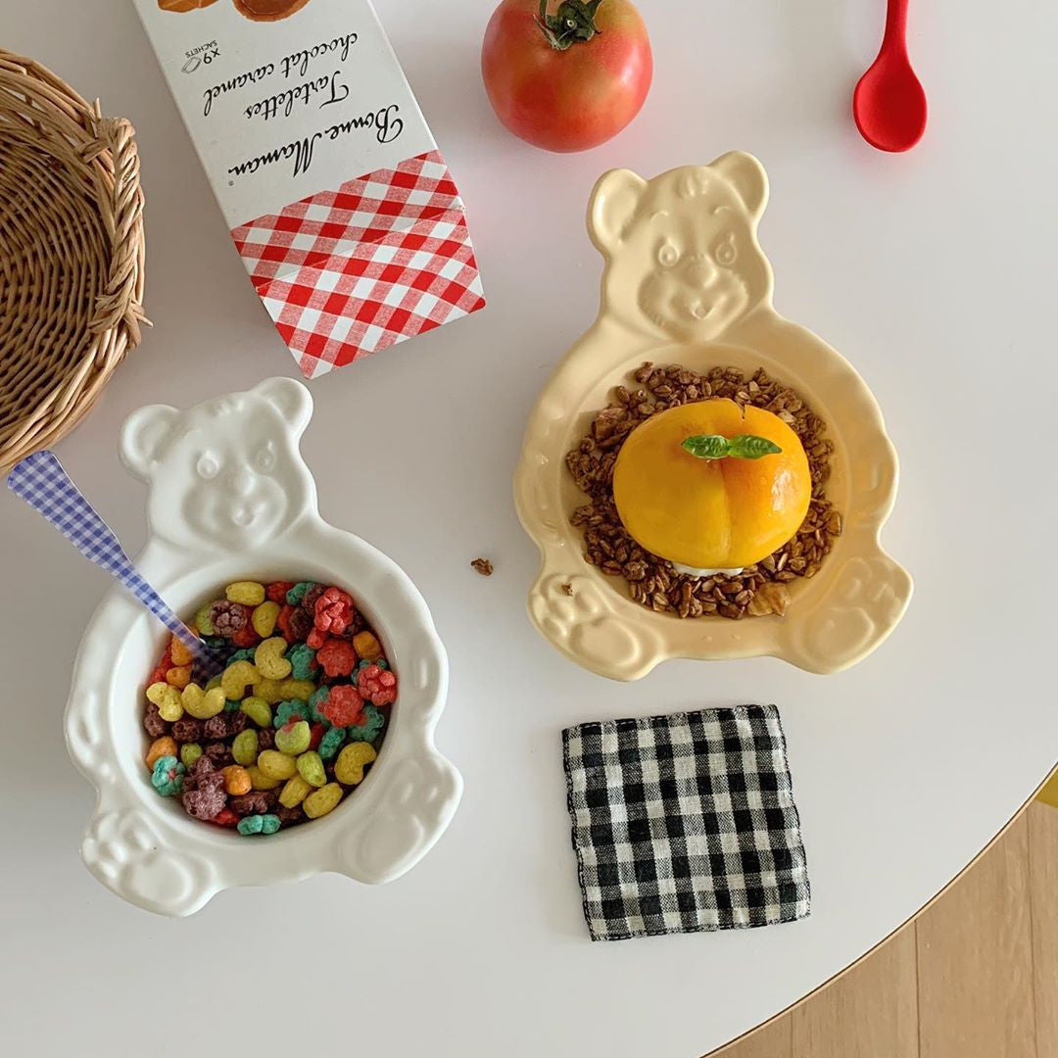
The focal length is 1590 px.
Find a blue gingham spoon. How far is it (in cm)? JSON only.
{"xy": [98, 543], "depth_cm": 62.6}
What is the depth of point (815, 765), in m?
0.671
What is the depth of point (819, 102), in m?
0.710
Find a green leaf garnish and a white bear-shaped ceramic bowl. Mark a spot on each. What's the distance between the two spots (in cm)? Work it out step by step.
Green leaf garnish: at (730, 447), depth ≈ 59.5 cm
White bear-shaped ceramic bowl: at (193, 556), depth ≈ 63.9 cm
Offset in the image plane ≈ 21.5 cm
Depth offset = 63.9 − 59.5 = 4.4 cm
Total distance = √(offset in the image plane² + depth offset²) = √(21.5² + 4.4²) = 21.9 cm
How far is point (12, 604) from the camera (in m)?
0.696
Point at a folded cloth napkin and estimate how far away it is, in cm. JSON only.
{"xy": [685, 822], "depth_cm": 66.6}
